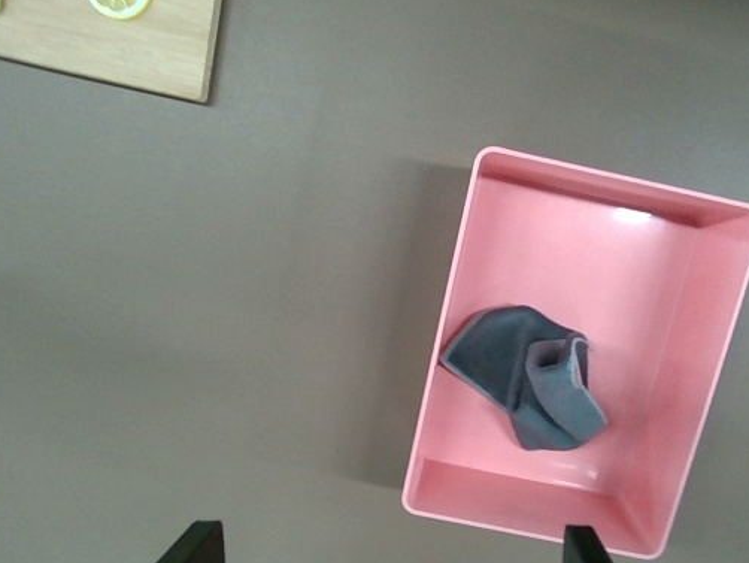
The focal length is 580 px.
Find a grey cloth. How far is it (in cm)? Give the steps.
Pixel: (542, 393)
Edges: (479, 315), (594, 434)
Apparent span = sqrt((594 - 479)^2 + (434 - 315)^2) = 165 px
True span ≈ 16.0 cm
Depth = focal length * true span / apparent span = 580 * 16.0 / 165 = 56.2 cm
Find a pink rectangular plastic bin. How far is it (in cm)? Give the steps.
Pixel: (640, 265)
Edges: (439, 327), (713, 388)
Apparent span = sqrt((713 - 439)^2 + (388 - 327)^2) = 281 px
True span ≈ 25.7 cm
Depth = focal length * true span / apparent span = 580 * 25.7 / 281 = 53.0 cm
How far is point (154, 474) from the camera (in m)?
0.61
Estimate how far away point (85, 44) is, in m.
0.53
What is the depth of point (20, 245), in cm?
57.1
